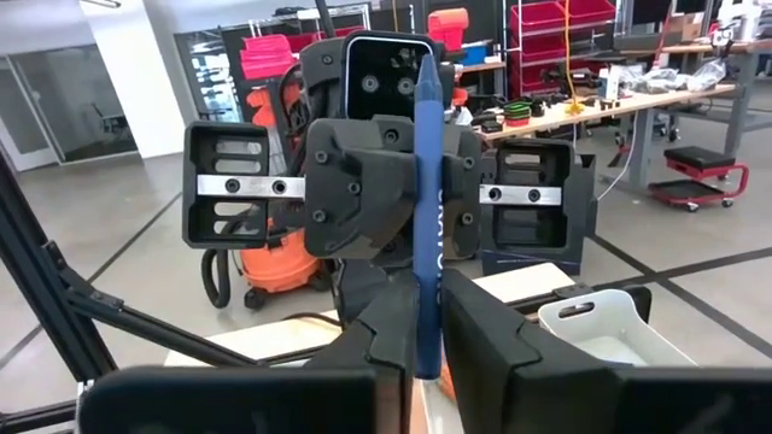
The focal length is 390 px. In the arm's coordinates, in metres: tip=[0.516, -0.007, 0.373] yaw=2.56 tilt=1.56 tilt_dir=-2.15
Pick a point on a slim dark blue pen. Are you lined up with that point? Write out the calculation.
Slim dark blue pen: at (428, 205)
Going straight down, the gripper lands at: (425, 285)
Offset right in the picture ≈ 0.004 m
Offset up in the picture ≈ 0.001 m
Picture right, in the arm's axes = (cos(yaw), sin(yaw)) = (cos(2.56), sin(2.56)) = (-0.836, 0.549)
Picture up, in the arm's axes = (-sin(yaw), cos(yaw)) = (-0.549, -0.836)
Move = offset right × picture right + offset up × picture up = 0.004 × (-0.836, 0.549) + 0.001 × (-0.549, -0.836) = (-0.004, 0.001) m
Goal = tip + move = (0.516, -0.007) + (-0.004, 0.001) = (0.512, -0.006) m
Distance to move = √((-0.004)² + 0.001²) = 0.004 m
Lined up (within 0.02 m)? 0.004 < 0.02, so yes
